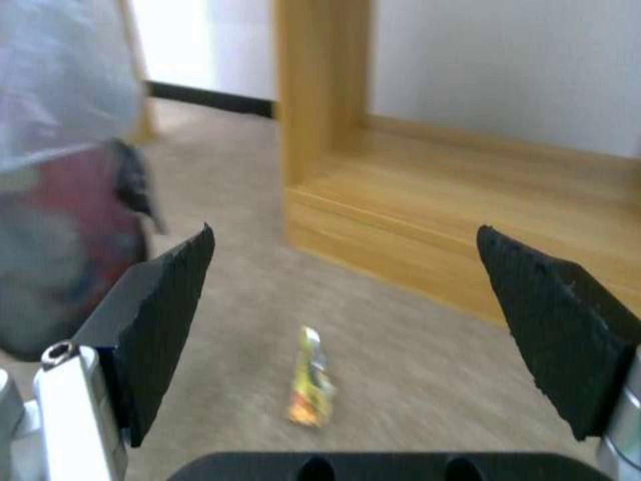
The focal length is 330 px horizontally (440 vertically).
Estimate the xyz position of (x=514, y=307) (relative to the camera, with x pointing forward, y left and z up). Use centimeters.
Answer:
(10.1, -6.0, -1.6)

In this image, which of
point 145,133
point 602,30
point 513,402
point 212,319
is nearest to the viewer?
point 513,402

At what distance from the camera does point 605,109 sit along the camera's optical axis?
0.579 m

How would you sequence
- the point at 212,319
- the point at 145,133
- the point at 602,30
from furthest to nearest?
the point at 145,133
the point at 602,30
the point at 212,319

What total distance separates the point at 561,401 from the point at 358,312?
0.302 meters

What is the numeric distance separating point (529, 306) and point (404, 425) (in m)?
0.219

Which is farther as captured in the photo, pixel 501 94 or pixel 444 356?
pixel 501 94

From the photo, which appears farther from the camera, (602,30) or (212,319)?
(602,30)

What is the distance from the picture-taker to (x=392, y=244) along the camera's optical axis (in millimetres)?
397

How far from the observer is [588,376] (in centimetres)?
7.7

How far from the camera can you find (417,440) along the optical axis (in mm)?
275

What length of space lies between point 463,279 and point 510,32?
0.457m

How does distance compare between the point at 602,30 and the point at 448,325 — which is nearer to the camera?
the point at 448,325

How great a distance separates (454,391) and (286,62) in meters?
0.326

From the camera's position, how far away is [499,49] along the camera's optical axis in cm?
62.8

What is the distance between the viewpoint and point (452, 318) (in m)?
0.372

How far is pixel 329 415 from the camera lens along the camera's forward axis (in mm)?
293

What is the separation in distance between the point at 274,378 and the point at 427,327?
0.570 ft

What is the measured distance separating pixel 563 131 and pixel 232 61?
0.862m

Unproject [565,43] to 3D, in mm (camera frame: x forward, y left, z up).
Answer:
(574, -436, 264)

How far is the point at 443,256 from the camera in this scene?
0.367 metres

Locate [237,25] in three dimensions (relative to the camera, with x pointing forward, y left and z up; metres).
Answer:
(0.931, 0.244, 0.465)

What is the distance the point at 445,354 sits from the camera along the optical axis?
0.336 m
